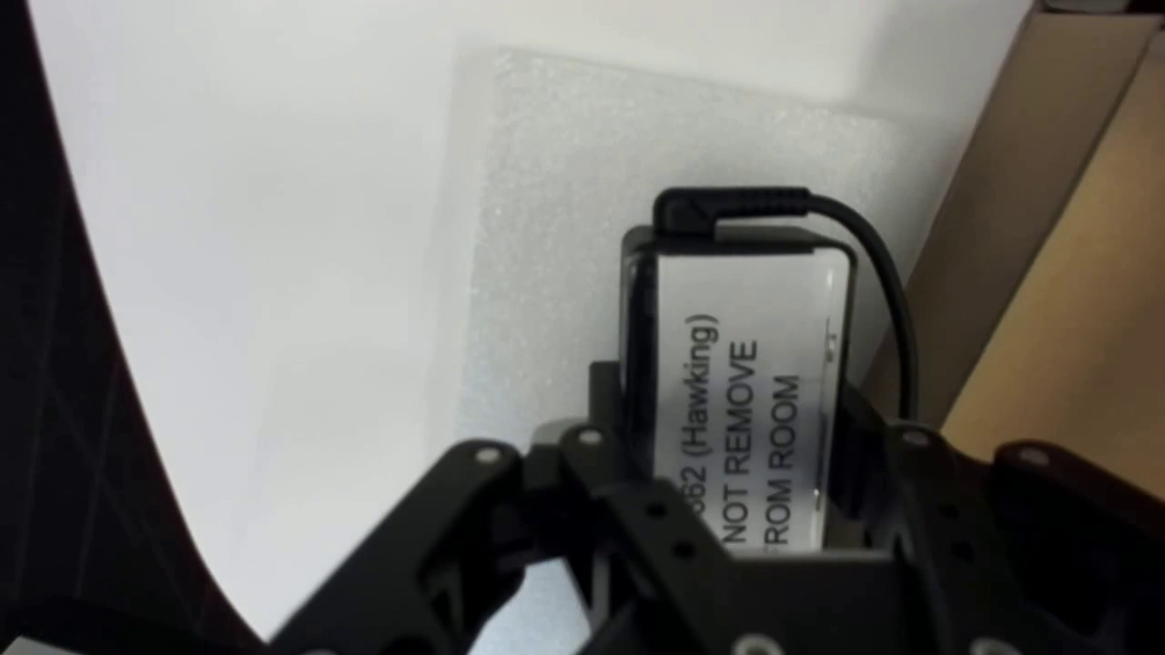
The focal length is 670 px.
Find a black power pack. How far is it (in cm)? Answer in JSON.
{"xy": [729, 356], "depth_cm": 14.6}
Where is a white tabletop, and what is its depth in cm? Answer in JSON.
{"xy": [272, 272], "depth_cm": 19.0}
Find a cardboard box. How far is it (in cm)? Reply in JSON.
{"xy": [1000, 219], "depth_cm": 16.7}
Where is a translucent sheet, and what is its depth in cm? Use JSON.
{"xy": [546, 227], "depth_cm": 18.6}
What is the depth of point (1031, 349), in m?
0.204
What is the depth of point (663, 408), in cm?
14.7
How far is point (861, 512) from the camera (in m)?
0.137
